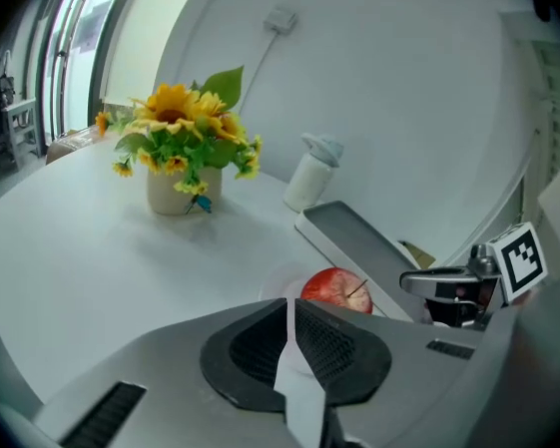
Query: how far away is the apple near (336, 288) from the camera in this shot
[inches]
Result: 5.2
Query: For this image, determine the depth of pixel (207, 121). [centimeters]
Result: 13.4
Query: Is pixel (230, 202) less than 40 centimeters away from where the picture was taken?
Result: Yes
